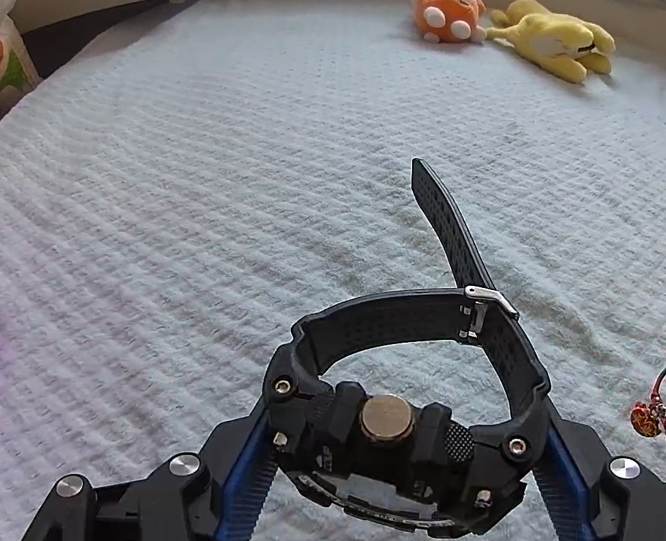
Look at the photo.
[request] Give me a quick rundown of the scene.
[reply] A gripper is holding a black wristwatch, buckled into a loop, above a pale blue quilted cover. A yellow plush toy and an orange one lie at the far side. Part of a red item with a dangling charm shows at the right edge.
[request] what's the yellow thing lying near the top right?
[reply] A yellow plush toy
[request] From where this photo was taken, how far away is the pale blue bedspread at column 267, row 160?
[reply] 37 cm
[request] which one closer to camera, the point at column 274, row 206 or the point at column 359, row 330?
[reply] the point at column 359, row 330
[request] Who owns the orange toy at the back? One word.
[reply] Unknown
